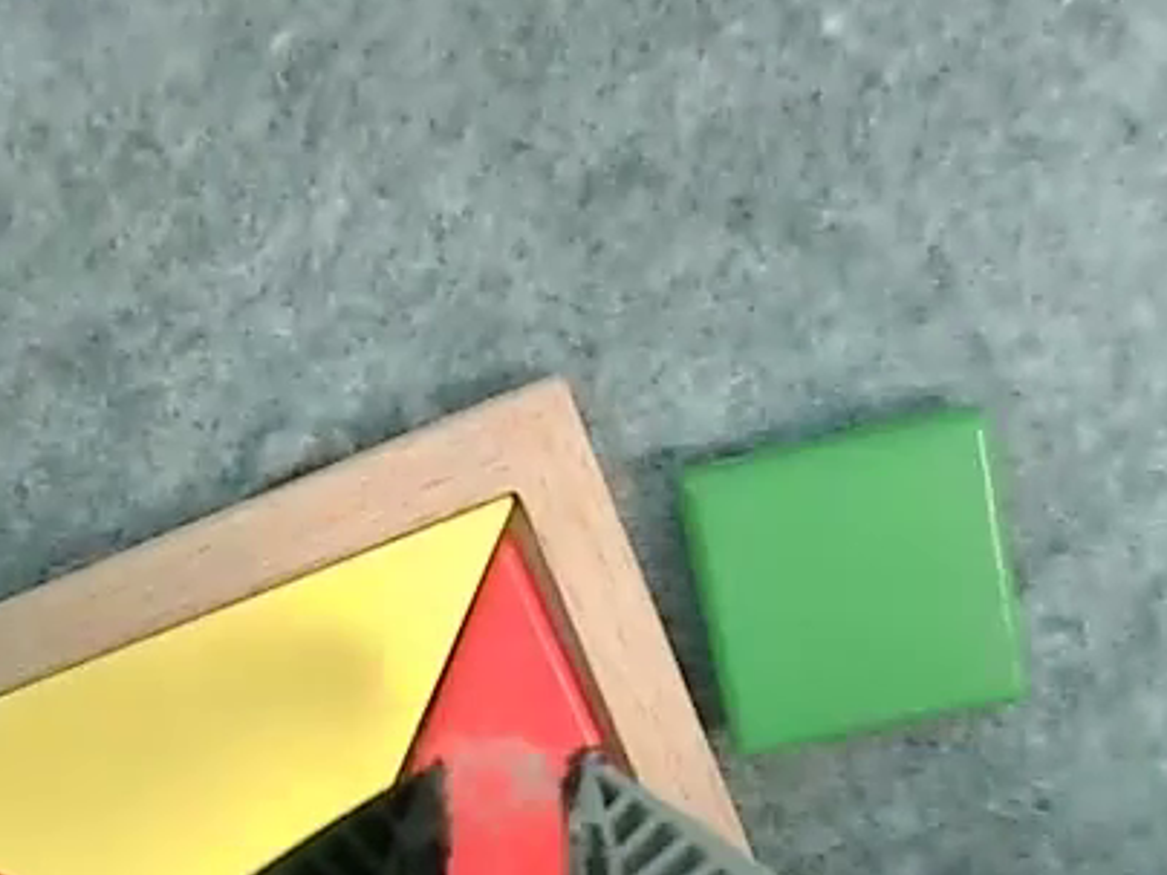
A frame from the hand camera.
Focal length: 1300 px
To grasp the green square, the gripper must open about four centimetres.
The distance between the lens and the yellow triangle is sixteen centimetres.
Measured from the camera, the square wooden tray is fifteen centimetres away.
